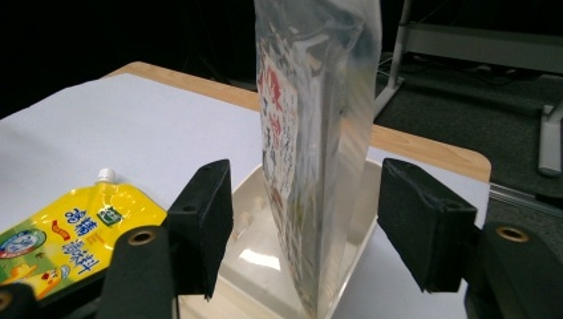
1. Does the tray at (361, 219) or the point at (437, 152) sit farther from the camera?
point at (437, 152)
2. What distance is the point at (413, 204) from the camera at (inches)? No need to be exact. Just the number.
3
3. How do the point at (497, 186) and the point at (437, 108) compare, which is closer to the camera?
point at (497, 186)
